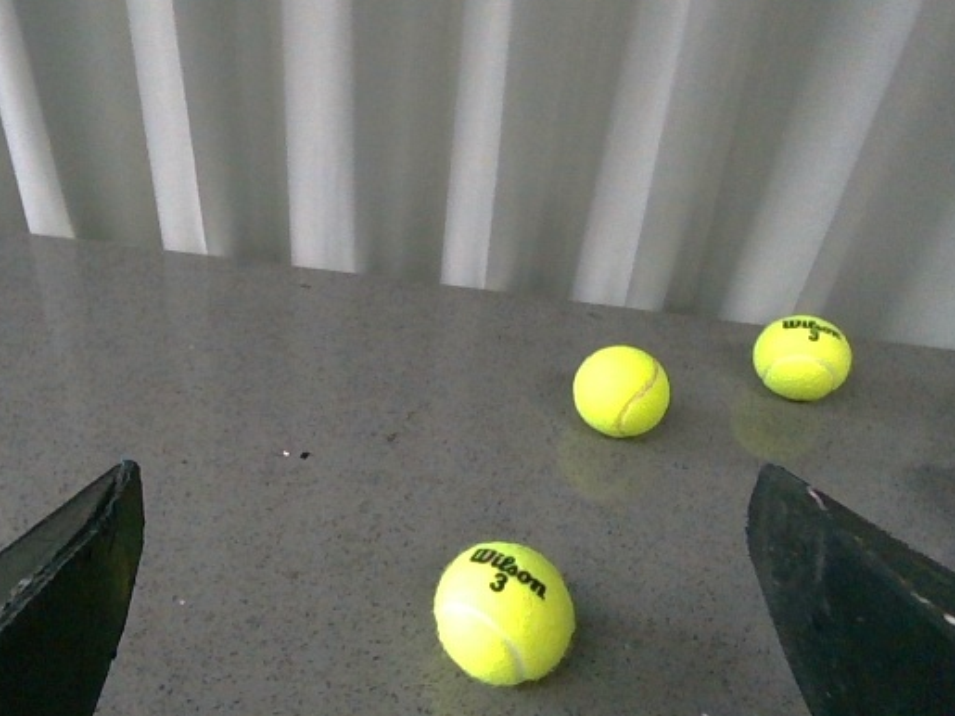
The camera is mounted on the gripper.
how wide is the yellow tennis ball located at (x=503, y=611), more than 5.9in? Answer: No.
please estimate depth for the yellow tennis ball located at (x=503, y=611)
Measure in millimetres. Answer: 343
